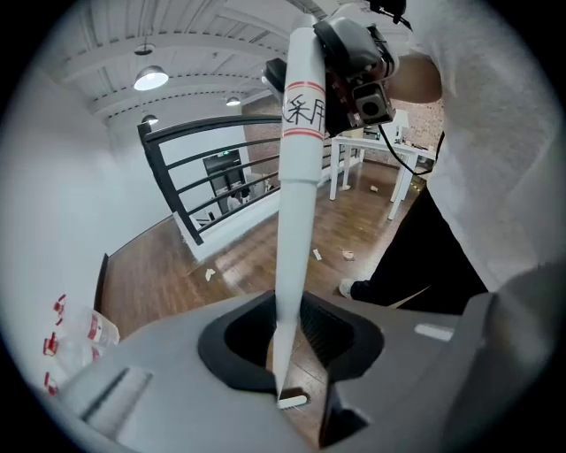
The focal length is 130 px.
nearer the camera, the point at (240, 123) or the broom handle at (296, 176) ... the broom handle at (296, 176)
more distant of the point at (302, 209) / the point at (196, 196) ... the point at (196, 196)
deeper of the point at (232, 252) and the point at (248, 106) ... the point at (248, 106)
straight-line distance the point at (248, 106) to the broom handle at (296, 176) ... 758.6 centimeters
